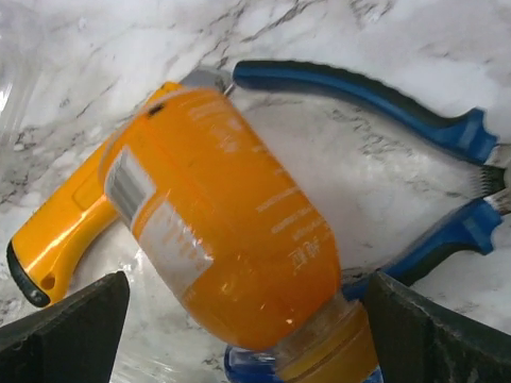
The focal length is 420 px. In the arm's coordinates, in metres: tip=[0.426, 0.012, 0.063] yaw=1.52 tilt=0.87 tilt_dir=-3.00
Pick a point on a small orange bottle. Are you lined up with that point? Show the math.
Small orange bottle: pixel (231, 232)
Going straight down, the gripper lands at: (245, 284)
Error right in the image: about 0.001 m
Error up in the image: about 0.019 m
Image right, in the arm's axes = (cos(yaw), sin(yaw)) = (cos(1.52), sin(1.52)) = (0.051, 0.999)
Image up, in the arm's axes = (-sin(yaw), cos(yaw)) = (-0.999, 0.051)
Move = error right * image right + error up * image up = 0.001 * (0.051, 0.999) + 0.019 * (-0.999, 0.051) = (-0.019, 0.002) m
New position = tip + move = (0.426, 0.012) + (-0.019, 0.002) = (0.407, 0.014) m
Distance to move = sqrt((-0.019)^2 + 0.002^2) = 0.019 m
Lined up (within 0.02 m)? 0.019 < 0.02, so yes
